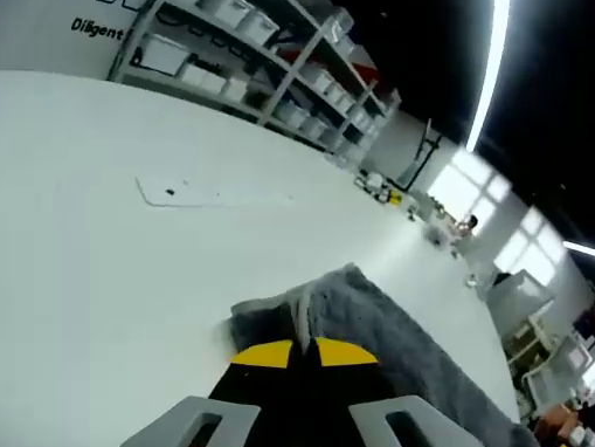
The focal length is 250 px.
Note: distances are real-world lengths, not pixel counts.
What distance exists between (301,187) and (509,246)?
20.213 ft

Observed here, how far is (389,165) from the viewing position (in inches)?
215.80

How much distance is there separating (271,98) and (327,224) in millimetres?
2253

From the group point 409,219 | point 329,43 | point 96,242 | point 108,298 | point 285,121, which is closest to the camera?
point 108,298

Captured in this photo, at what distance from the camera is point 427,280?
49.9 centimetres

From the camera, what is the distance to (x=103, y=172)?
0.191 metres

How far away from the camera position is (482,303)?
26.64 inches

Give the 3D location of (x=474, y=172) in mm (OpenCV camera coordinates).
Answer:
(4107, -1214, 4634)

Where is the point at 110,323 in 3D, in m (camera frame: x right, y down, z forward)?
(-0.102, 0.053, 0.098)

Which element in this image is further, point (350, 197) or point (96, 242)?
point (350, 197)

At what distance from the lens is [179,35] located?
1.608m

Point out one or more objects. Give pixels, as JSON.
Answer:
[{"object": "grey towel", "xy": [424, 353]}, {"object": "white table", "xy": [62, 242]}]

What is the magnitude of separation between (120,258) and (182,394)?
0.099 meters

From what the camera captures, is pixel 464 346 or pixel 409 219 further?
pixel 409 219

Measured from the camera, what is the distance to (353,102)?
3.390 m

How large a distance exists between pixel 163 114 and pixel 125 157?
0.292 meters

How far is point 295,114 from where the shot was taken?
9.743ft

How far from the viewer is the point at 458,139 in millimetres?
4728
